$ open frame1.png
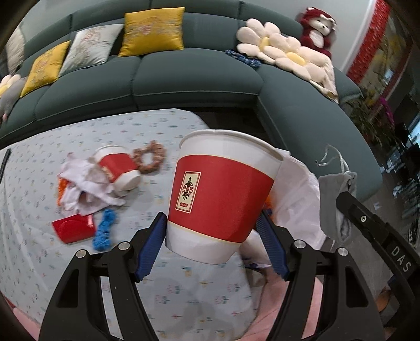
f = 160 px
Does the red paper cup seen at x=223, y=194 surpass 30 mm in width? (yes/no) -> yes
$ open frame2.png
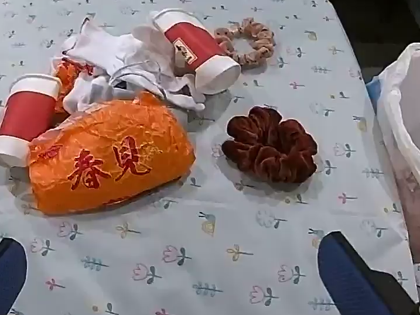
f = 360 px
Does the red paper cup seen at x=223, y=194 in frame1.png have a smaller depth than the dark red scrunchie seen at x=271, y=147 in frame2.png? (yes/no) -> yes
